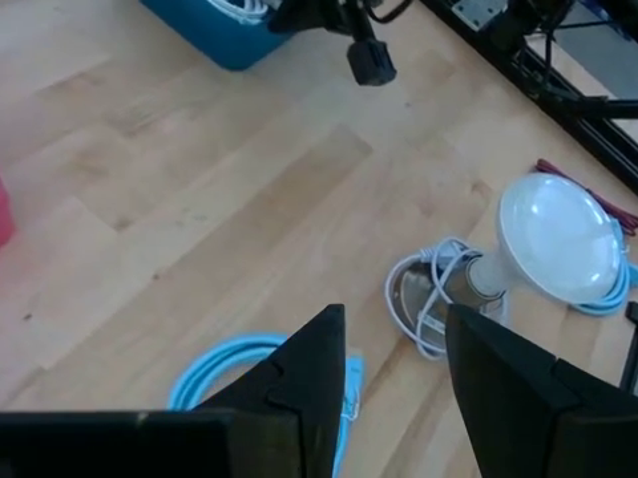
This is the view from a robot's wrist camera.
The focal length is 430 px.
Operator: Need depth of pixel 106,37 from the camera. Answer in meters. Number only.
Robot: 0.428
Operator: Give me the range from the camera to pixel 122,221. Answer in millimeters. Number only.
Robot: 360
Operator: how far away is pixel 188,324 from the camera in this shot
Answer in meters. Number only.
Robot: 0.341
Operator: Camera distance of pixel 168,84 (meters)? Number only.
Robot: 0.428
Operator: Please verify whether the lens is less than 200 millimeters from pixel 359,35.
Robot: nope
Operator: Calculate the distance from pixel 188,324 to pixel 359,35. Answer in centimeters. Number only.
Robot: 27.5
